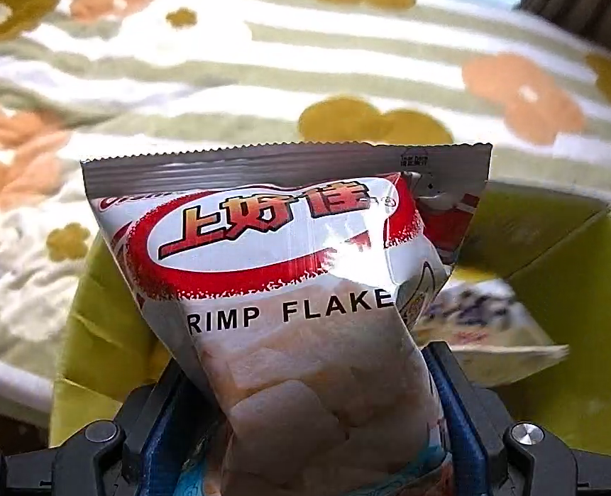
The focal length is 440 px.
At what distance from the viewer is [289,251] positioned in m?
0.086

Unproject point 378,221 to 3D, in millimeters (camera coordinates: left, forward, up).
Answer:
(-15, 91, 6)

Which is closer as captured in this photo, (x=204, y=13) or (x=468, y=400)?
(x=468, y=400)

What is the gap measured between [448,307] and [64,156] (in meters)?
0.630

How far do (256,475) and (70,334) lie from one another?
0.136m

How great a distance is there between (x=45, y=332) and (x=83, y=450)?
490 millimetres

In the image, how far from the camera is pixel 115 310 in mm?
210

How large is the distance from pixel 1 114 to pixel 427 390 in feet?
2.653

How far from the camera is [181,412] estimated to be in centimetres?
8.8

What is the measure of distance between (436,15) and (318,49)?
0.340 metres

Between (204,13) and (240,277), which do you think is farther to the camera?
(204,13)

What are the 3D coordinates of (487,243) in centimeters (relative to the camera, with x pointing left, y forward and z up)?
(-12.0, 27.1, 0.3)

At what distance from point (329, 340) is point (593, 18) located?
4.843 ft

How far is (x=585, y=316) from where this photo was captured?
247 millimetres

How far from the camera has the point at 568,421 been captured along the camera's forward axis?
247 mm

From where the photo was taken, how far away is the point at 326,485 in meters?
0.077

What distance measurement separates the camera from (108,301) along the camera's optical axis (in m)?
0.203

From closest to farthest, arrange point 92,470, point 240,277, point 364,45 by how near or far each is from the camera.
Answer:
1. point 92,470
2. point 240,277
3. point 364,45

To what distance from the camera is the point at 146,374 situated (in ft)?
0.791

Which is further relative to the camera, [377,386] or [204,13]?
[204,13]

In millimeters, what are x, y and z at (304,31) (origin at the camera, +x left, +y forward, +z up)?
(3, 816, 442)

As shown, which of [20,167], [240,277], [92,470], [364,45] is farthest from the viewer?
[364,45]

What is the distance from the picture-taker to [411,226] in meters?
0.097
